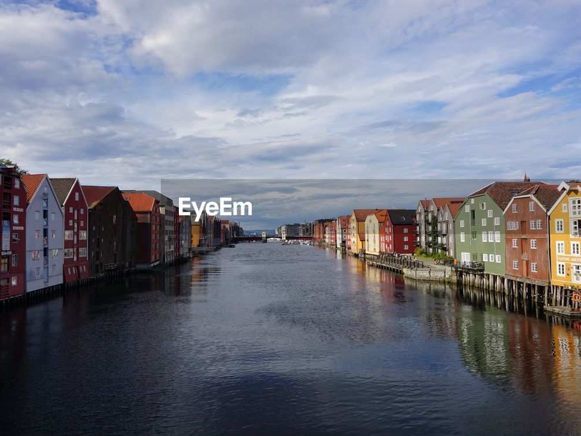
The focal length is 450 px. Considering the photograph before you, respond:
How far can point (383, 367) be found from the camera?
2972cm

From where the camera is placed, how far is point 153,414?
22241 millimetres

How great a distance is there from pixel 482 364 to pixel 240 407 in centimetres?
1682

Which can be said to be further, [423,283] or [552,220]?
[423,283]

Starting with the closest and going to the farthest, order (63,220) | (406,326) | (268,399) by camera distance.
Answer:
(268,399) → (406,326) → (63,220)

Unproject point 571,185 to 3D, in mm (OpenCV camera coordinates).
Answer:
(30450, -3608, 50061)

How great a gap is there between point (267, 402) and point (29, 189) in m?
48.8

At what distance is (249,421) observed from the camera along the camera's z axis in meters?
21.6

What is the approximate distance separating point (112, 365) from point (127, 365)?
99 centimetres

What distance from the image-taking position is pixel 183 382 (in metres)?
26.7

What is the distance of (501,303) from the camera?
183ft

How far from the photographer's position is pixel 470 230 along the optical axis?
74.8 m

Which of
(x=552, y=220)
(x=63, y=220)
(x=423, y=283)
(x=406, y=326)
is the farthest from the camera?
(x=423, y=283)

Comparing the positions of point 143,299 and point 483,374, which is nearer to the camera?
point 483,374

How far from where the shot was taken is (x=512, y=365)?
3013cm

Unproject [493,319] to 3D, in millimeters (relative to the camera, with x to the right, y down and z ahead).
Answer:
(20170, 10052, 46002)

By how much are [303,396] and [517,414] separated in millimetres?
10461

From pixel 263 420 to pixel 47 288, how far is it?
5005cm

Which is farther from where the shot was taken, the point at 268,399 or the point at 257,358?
the point at 257,358

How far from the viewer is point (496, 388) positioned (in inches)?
1019

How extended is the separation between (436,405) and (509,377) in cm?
711

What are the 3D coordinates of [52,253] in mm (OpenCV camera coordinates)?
(-33455, 5021, 61984)

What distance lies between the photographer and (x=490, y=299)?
5864 centimetres
